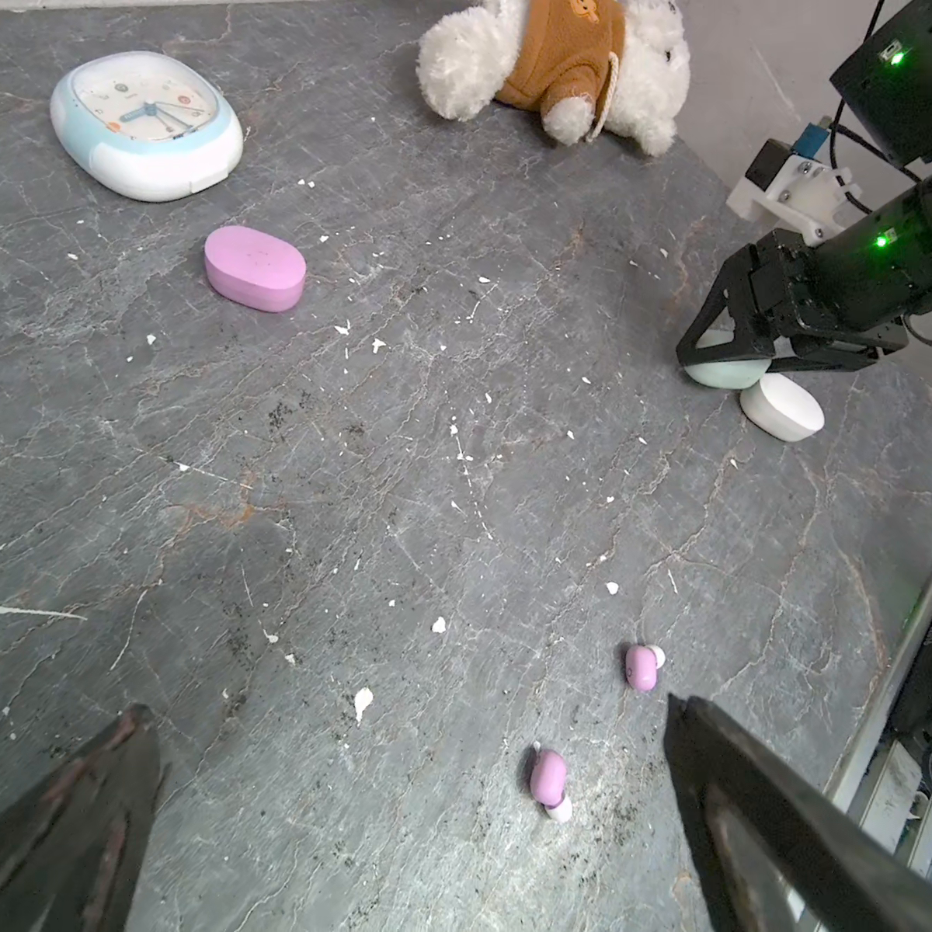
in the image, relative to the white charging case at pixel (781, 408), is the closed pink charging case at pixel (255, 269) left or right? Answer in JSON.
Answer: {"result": "left"}
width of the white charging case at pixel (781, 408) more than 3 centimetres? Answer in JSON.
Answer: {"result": true}
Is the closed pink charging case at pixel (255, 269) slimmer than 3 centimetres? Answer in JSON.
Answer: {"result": false}
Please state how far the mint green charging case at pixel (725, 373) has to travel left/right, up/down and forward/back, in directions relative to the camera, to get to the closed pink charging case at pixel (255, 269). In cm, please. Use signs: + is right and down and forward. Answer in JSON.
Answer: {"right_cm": -32.7, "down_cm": -4.8, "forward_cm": -8.1}
